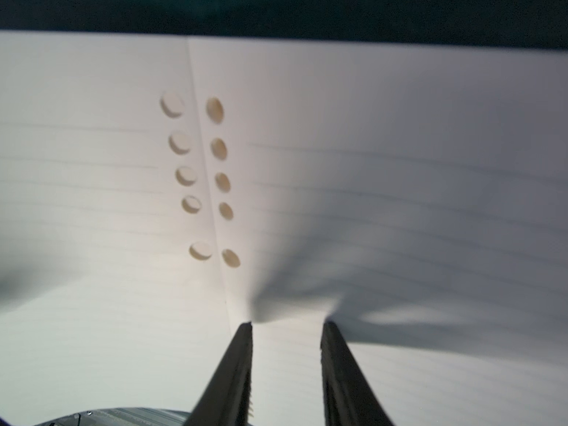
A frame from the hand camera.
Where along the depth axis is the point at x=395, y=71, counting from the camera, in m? approximately 0.050 metres
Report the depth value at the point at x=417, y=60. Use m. approximately 0.048 metres
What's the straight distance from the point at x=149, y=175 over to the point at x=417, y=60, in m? approximately 0.076 metres
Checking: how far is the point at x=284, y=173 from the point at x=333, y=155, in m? approximately 0.014 metres
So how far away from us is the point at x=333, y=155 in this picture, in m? approximately 0.061 metres
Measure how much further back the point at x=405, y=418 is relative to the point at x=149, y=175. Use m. approximately 0.039 metres
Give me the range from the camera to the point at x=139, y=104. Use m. approximately 0.064 metres
